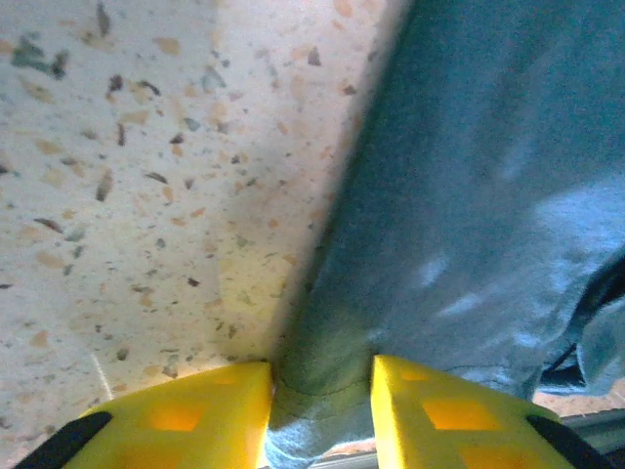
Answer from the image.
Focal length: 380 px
**Question:** Which of these is closer to the viewer: the point at [200, 220] or the cloth at [469, 195]? Answer in a sentence.
**Answer:** Of the point at [200, 220] and the cloth at [469, 195], the camera is closer to the point at [200, 220].

**Question:** Pick the nearer of the point at [421, 53] and the point at [575, 423]. Answer in a sentence.
**Answer:** Out of the point at [421, 53] and the point at [575, 423], closest to the camera is the point at [421, 53].

**Question:** Estimate the camera's range to the point at [286, 298]. Use centimeters. Answer in a sentence.
**Answer:** The point at [286, 298] sits 8.0 cm from the camera.

**Question:** Figure out the depth difference between the point at [584, 315] and the closer point at [568, 167]
Use centimeters. Answer in a sentence.
**Answer:** The additional distance from the camera to the point at [584, 315], beyond the point at [568, 167], is 4.2 cm.

